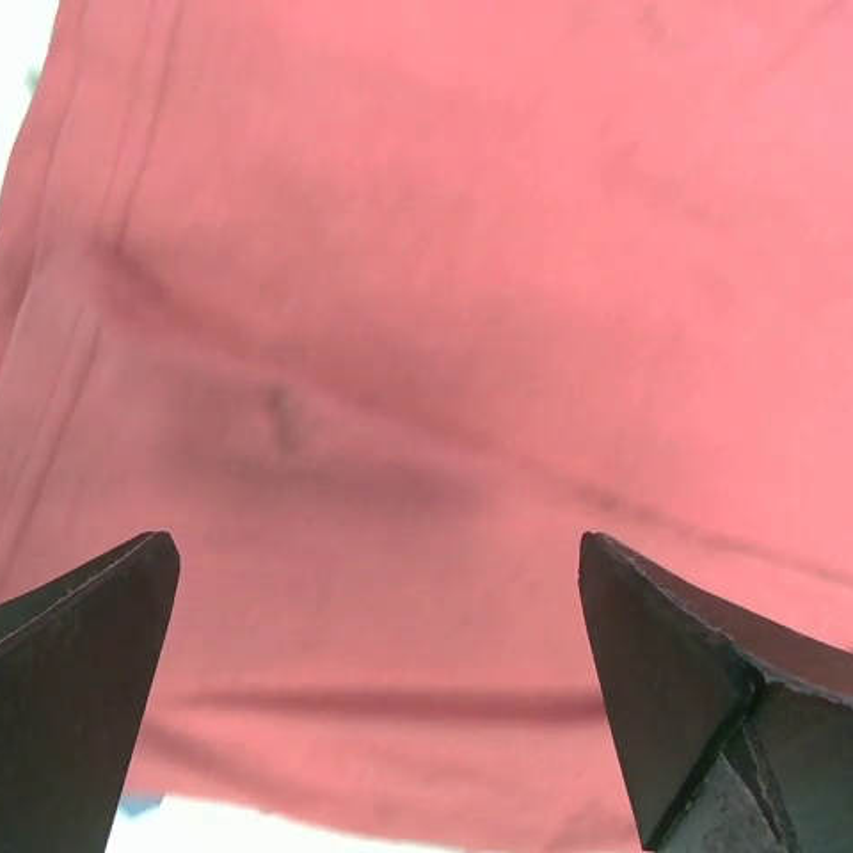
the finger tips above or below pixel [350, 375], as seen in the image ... Below.
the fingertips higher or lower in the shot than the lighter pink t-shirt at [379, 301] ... Lower.
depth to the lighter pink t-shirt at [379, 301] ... 20.1 centimeters.
